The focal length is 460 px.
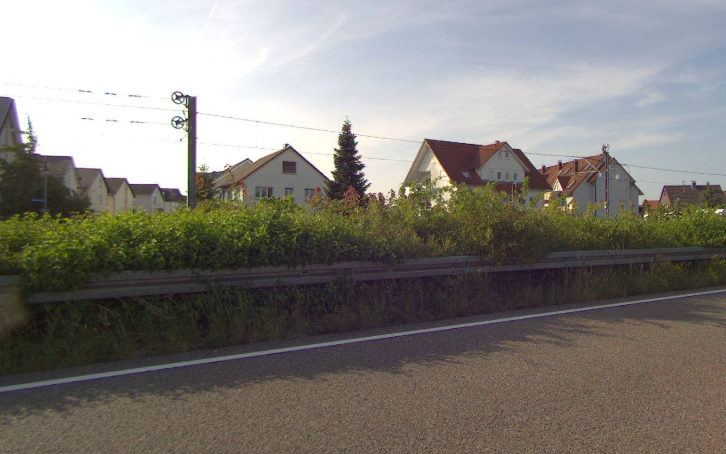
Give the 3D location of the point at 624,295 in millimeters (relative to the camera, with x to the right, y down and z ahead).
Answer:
(4785, 1196, 8295)

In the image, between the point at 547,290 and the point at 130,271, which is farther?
the point at 547,290

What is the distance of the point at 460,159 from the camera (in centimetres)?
5408

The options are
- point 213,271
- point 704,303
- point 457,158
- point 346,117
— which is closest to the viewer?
point 213,271

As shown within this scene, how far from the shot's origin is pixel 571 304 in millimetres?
7315

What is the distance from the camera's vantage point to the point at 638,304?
7.33 metres

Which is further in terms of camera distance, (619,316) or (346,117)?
(346,117)

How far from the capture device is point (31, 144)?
101ft

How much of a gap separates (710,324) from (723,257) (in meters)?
7.19

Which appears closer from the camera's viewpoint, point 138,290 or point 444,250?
point 138,290

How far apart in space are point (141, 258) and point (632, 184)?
2898 inches

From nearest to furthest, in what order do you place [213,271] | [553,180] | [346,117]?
1. [213,271]
2. [346,117]
3. [553,180]

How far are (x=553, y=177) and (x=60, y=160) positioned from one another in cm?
7145

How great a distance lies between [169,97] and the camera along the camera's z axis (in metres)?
21.1

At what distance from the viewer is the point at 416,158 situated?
57625 millimetres

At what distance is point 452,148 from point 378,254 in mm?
50894

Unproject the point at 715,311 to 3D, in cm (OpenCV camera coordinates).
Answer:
(544, 125, 692)

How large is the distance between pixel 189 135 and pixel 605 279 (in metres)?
18.7

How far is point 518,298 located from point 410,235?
6.64ft

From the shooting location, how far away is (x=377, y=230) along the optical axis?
296 inches

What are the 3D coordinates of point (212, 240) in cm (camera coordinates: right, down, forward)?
(-187, 16, 591)

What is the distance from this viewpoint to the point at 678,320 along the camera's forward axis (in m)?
6.37

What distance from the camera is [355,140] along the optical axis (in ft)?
142
